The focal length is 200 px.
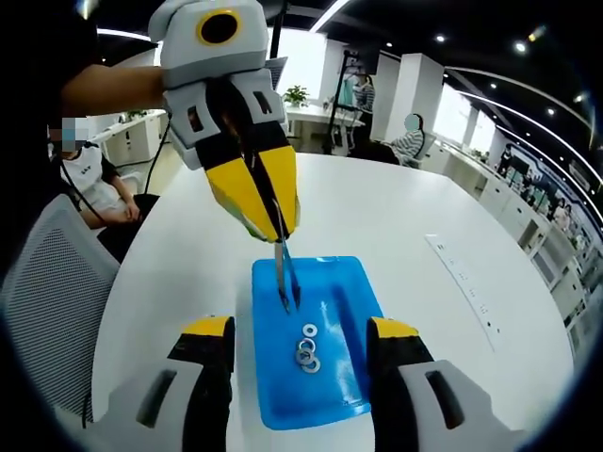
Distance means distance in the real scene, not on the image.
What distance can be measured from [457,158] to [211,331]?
3288mm

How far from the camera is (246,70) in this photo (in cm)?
10.8

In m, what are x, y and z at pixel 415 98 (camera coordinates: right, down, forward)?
(2.228, -2.602, 2.816)

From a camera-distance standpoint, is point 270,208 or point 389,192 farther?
point 389,192

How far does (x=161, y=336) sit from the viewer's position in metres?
0.159

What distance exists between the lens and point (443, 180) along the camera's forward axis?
759 millimetres

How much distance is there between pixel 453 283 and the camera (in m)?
0.275

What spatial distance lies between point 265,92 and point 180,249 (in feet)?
0.840

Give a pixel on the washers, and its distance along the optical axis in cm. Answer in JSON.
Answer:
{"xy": [308, 351], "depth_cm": 17.7}

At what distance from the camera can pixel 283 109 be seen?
0.114m

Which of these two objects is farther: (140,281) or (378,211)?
(378,211)

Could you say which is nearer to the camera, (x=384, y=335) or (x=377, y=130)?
(x=384, y=335)

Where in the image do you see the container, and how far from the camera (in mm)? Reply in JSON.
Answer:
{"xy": [349, 283], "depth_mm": 234}

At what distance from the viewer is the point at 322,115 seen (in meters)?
1.861

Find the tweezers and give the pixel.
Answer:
[290, 273]

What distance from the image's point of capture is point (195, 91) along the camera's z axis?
0.096 meters

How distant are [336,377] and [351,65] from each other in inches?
80.28

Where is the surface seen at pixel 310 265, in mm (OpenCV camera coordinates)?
(8, 39, 221)

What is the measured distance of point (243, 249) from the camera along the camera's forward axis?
11.28 inches

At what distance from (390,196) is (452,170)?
277.9cm
